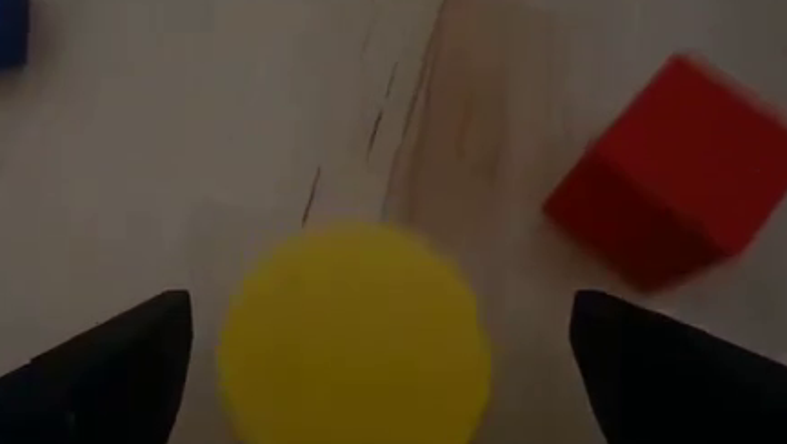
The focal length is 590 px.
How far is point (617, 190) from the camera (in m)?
0.106
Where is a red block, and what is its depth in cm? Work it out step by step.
Position in the image: (667, 197)
Edge pixels: (613, 264), (751, 95)
Span in pixels = sqrt((751 - 613)^2 + (264 - 95)^2) = 218 px
True span ≈ 4.0 cm
Distance = focal length * true span / span in pixels = 590 * 4.0 / 218 = 10.8 cm
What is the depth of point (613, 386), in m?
0.095
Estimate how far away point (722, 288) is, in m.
0.125
